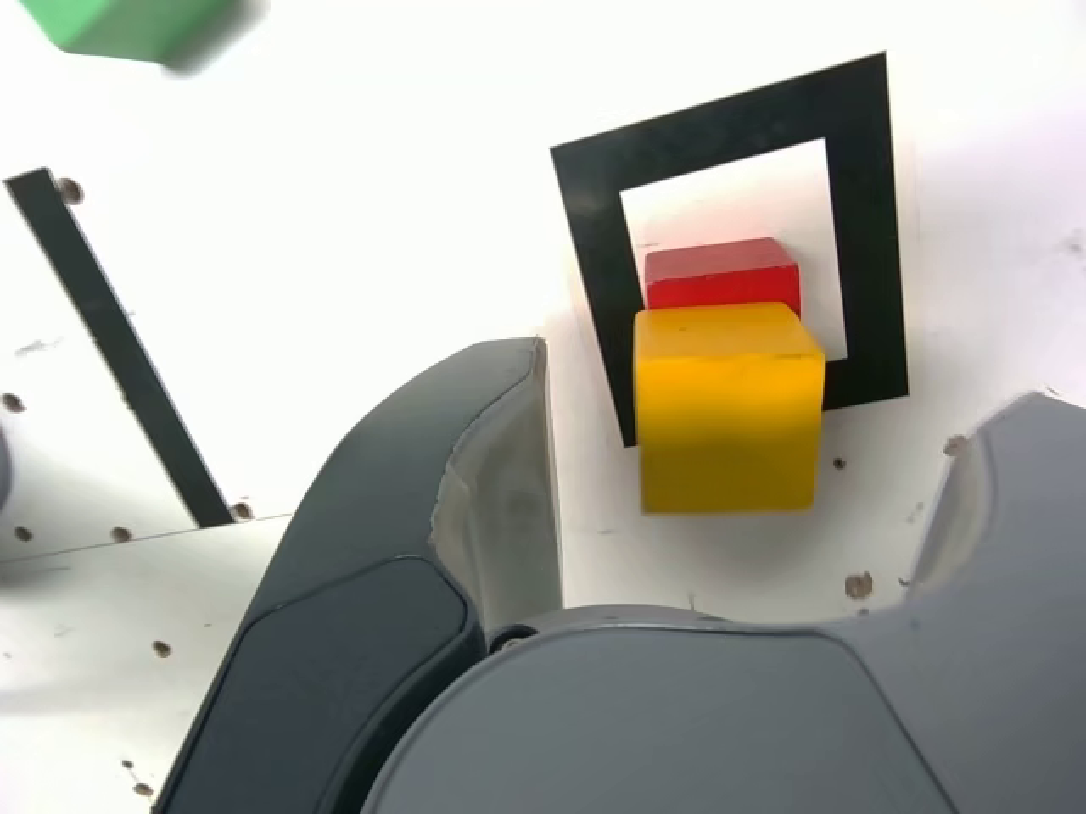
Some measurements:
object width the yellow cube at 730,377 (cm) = 4.0
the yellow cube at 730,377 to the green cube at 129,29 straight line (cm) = 18.6
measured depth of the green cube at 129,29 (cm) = 18.1
